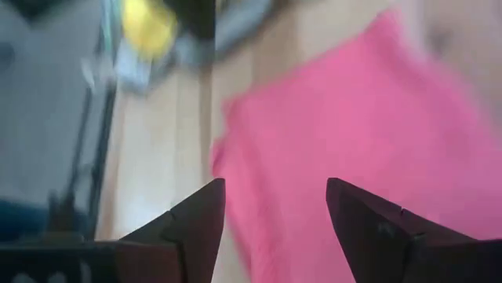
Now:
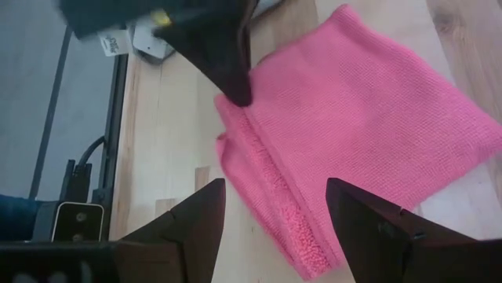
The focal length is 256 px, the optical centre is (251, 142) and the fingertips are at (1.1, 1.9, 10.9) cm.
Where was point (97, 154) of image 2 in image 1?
[83, 182]
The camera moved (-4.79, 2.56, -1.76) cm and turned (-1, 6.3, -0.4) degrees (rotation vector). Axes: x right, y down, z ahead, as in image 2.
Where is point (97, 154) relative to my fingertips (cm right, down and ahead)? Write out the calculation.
Same point in image 1: (83, 182)
Lens distortion: small
Corrected for the turn = (83, 182) rotated by (1, -6.3, 0.4) degrees = (40, 179)
Disparity in x = 40 − 97 = -57 px
Pixels from centre = 40 − 251 = -211 px
Depth = (focal length × move right − pixels from centre × move ahead) / disparity = (256 × (-4.79) − (-211) × (-1.76)) / (-57) = (-1226.24 − 371.36) / (-57) = -1597.6 / (-57) = 28.0 cm
Right of the camera ≈ -17.0 cm
Down from the camera ≈ 1.3 cm
Offset = (right, down, depth) − fingertips = (-17.0, 1.3, 28.0) − (1.1, 1.9, 10.9) = (-18.1, -0.6, 17.1) cm
Is that point where the fingertips would close? no
